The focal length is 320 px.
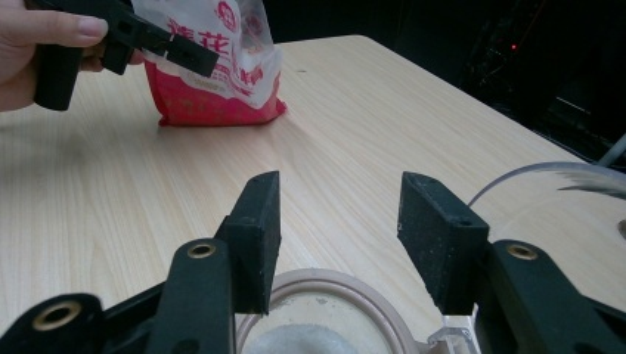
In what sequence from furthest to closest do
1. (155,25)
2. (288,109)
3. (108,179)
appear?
(288,109) → (108,179) → (155,25)

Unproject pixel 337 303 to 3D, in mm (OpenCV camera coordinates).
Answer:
(11, 57, 145)

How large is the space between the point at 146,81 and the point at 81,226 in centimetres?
24.0

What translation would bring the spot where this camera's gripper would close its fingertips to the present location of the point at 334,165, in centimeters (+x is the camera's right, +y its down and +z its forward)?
(1.5, -1.8, 23.2)

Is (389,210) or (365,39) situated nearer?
(389,210)

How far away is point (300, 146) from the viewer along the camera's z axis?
36.1 centimetres

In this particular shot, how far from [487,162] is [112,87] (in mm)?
473

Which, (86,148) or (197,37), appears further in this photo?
(86,148)

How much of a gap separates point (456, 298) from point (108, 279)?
0.24 meters

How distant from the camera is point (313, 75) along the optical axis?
49.4 centimetres

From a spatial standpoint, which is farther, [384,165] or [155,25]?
[384,165]

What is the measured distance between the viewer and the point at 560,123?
176.7 centimetres

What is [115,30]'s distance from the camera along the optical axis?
0.784 feet

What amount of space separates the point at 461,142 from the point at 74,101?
0.47 metres

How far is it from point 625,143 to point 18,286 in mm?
1750

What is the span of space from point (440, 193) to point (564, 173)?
3.7 centimetres

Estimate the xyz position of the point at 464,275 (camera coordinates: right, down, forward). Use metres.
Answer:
(0.035, 0.023, 0.073)

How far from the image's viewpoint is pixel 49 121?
0.34m

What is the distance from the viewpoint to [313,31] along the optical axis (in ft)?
4.43

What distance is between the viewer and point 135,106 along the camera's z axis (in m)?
0.38

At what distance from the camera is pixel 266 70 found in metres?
0.31

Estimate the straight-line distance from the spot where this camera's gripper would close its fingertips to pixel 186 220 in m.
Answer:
0.20

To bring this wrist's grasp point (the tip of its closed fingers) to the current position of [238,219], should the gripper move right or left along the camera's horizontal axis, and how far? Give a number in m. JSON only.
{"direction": "left", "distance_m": 0.026}

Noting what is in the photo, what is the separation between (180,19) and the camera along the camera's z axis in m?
0.26

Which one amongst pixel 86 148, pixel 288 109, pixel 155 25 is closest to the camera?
pixel 155 25

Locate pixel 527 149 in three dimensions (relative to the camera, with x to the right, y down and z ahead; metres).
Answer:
(0.282, -0.035, 0.417)

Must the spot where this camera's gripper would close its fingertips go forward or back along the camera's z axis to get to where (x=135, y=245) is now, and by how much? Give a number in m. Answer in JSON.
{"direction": "forward", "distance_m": 0.134}
